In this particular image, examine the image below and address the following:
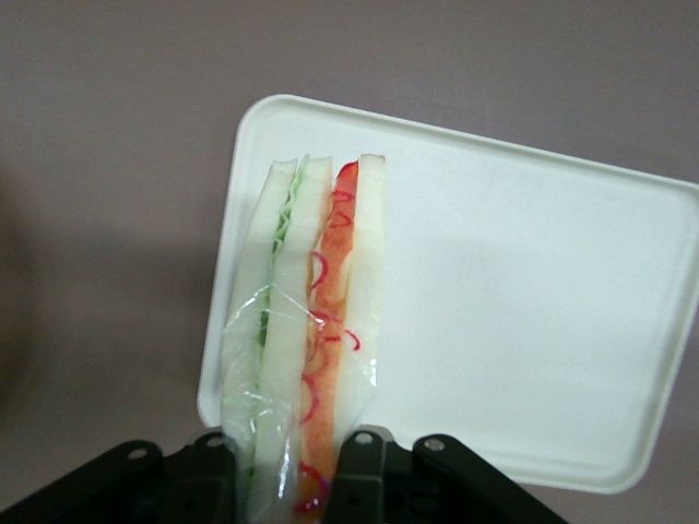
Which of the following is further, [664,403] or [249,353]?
[664,403]

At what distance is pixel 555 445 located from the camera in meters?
0.365

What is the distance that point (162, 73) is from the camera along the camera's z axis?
0.312 metres

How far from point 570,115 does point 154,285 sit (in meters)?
0.353

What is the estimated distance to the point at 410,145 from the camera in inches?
12.84

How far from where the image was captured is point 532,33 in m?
0.322

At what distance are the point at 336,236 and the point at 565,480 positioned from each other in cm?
35.0

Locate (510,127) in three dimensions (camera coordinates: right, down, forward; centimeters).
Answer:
(12.3, -11.0, 33.0)

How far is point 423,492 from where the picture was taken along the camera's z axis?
0.340 feet

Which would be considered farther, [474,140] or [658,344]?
[658,344]

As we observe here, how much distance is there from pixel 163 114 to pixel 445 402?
0.318m

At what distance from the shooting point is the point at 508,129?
330mm

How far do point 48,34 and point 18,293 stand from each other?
194 mm

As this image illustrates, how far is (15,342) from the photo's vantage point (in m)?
0.331

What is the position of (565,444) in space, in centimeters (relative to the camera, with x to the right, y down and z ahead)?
(18.4, 15.4, 36.5)

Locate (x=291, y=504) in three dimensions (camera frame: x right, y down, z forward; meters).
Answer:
(-0.016, 0.060, 0.107)

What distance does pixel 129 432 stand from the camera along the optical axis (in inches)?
13.63

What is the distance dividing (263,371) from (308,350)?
14 mm

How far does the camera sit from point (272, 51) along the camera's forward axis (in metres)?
0.314

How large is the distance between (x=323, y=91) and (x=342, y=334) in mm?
242

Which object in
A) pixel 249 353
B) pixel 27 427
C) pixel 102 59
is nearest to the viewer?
pixel 249 353

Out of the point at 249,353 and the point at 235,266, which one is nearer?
the point at 249,353

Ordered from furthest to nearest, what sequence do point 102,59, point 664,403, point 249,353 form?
point 664,403 → point 102,59 → point 249,353
